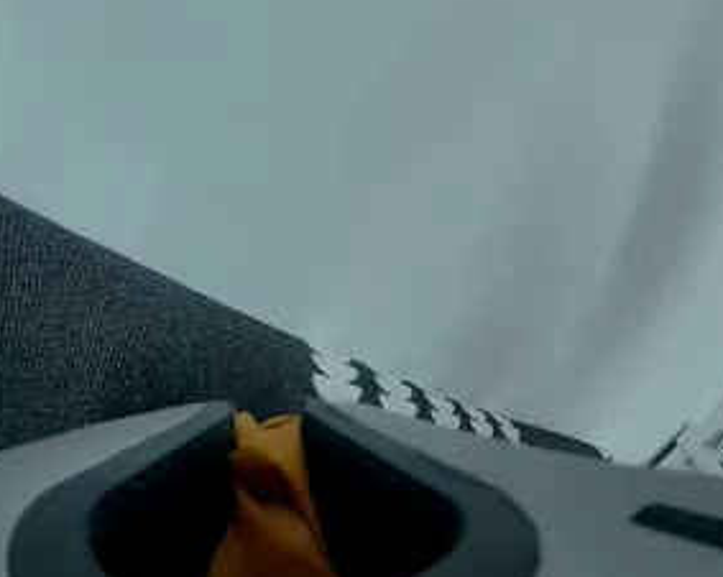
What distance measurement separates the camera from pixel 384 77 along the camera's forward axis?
0.224m

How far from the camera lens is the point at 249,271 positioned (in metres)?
0.266

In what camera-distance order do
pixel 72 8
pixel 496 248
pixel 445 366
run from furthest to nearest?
1. pixel 445 366
2. pixel 496 248
3. pixel 72 8

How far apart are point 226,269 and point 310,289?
2.66 inches

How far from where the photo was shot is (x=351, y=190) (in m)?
0.261

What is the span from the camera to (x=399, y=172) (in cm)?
26.7

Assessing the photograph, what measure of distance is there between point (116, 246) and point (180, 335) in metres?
0.076

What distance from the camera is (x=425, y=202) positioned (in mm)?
288

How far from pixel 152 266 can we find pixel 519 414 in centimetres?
49.4

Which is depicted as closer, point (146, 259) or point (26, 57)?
point (26, 57)

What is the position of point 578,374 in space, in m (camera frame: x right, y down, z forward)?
(0.303, 0.124, 0.533)

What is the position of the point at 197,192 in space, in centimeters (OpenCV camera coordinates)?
(-10.2, -5.9, 22.1)

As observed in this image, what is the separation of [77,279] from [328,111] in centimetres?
18.4

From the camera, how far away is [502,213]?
32.3 centimetres

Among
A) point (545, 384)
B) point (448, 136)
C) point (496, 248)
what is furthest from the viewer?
point (545, 384)

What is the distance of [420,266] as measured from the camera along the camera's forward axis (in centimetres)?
32.1

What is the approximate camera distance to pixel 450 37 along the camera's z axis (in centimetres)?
22.4

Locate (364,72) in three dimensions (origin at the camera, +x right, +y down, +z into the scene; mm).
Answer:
(6, -133, 218)

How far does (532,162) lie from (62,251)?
349 millimetres

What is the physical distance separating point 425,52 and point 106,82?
0.202 metres

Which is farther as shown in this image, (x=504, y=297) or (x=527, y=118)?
(x=504, y=297)

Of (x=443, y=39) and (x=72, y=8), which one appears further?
(x=443, y=39)

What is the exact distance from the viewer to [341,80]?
0.707 ft
